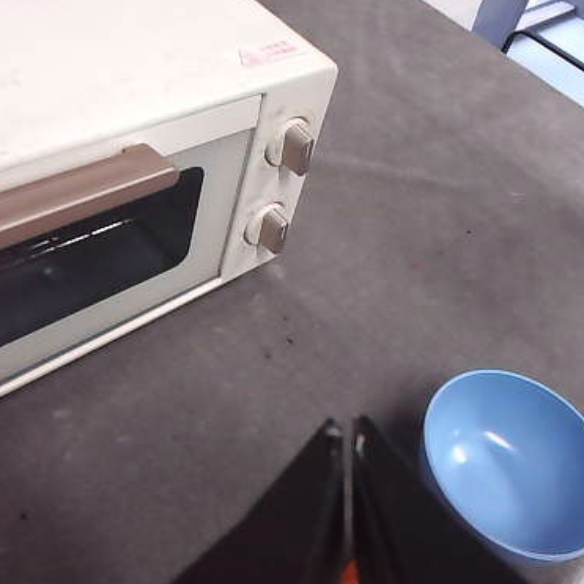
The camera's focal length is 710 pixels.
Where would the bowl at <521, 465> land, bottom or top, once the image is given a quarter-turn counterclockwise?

Top

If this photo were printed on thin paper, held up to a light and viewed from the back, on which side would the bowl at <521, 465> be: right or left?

Left

